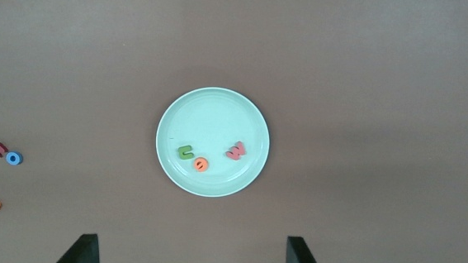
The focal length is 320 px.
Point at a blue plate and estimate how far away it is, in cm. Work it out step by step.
Position in the image: (210, 119)
Edges: (156, 142), (268, 142)
Apparent size = 268 − 156 = 112 px
Actual size ≈ 19.8 cm
Distance = focal length × actual size / apparent size = 320 × 19.8 / 112 = 56.6 cm
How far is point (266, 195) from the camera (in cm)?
60.9
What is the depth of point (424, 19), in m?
0.534
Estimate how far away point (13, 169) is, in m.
0.605
